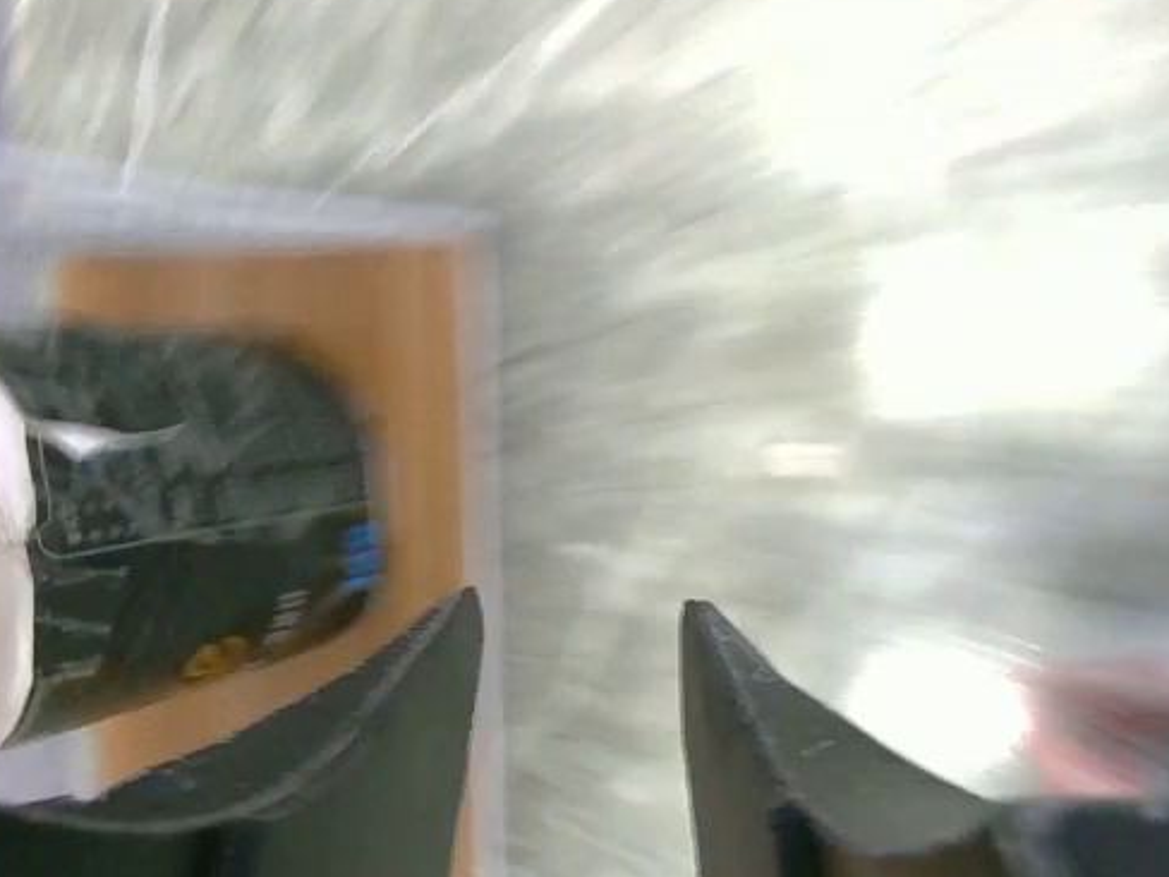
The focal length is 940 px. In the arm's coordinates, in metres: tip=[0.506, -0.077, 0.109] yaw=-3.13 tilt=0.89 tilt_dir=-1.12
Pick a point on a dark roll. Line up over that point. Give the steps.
Dark roll: at (176, 528)
Going straight down, the gripper lands at: (764, 547)
Gap right in the image ≈ -0.112 m
Gap up in the image ≈ 0.005 m
Image right, in the arm's axes = (cos(yaw), sin(yaw)) = (cos(-3.13), sin(-3.13)) = (-1.000, -0.012)
Image up, in the arm's axes = (-sin(yaw), cos(yaw)) = (0.012, -1.000)
Move = gap right * image right + gap up * image up = -0.112 * (-1.000, -0.012) + 0.005 * (0.012, -1.000) = (0.112, -0.004) m
Goal = tip + move = (0.506, -0.077) + (0.112, -0.004) = (0.618, -0.081) m
Length of the move = sqrt(0.112^2 + (-0.004)^2) = 0.112 m
Already lined up (within 0.02 m)? 0.112 >= 0.02, so no
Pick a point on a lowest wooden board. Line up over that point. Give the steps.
Lowest wooden board: at (271, 312)
Going straight down, the gripper lands at: (764, 547)
Gap right in the image ≈ -0.154 m
Gap up in the image ≈ 0.062 m
Image right, in the arm's axes = (cos(yaw), sin(yaw)) = (cos(-3.13), sin(-3.13)) = (-1.000, -0.012)
Image up, in the arm's axes = (-sin(yaw), cos(yaw)) = (0.012, -1.000)
Move = gap right * image right + gap up * image up = -0.154 * (-1.000, -0.012) + 0.062 * (0.012, -1.000) = (0.155, -0.060) m
Goal = tip + move = (0.506, -0.077) + (0.155, -0.060) = (0.661, -0.137) m
Length of the move = sqrt(0.155^2 + (-0.060)^2) = 0.166 m
Already lined up (within 0.02 m)? 0.166 >= 0.02, so no
